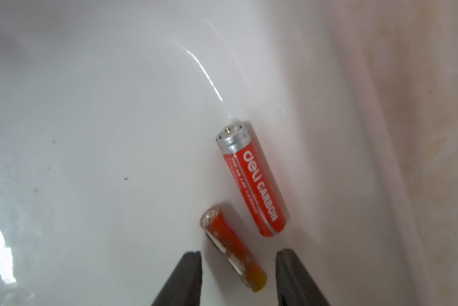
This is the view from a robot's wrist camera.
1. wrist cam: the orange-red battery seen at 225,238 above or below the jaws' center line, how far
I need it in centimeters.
0.3 centimetres up
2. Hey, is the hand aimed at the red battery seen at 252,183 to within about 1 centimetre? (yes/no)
no
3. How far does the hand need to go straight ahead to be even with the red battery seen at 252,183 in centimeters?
roughly 1.8 centimetres
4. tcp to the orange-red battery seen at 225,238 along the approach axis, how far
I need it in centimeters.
roughly 1.2 centimetres
